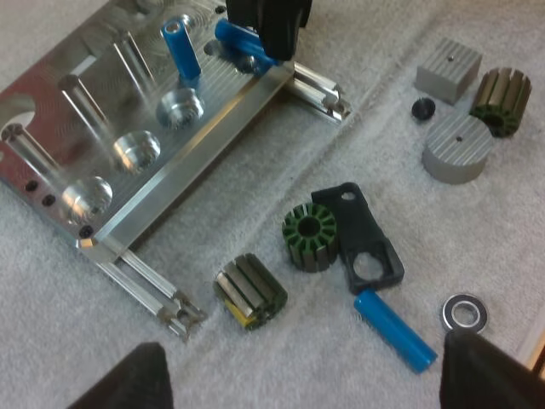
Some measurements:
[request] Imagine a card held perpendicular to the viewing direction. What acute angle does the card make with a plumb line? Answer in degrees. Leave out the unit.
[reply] 60
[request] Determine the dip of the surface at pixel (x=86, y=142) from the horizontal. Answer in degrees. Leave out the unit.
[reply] 2
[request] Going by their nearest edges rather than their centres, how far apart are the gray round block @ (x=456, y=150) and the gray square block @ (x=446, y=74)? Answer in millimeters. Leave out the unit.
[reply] 30
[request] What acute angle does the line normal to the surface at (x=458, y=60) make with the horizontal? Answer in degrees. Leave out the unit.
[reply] 89
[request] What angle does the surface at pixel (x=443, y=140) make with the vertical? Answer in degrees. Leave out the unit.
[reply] 88
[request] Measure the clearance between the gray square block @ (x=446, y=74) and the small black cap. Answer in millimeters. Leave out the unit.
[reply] 13
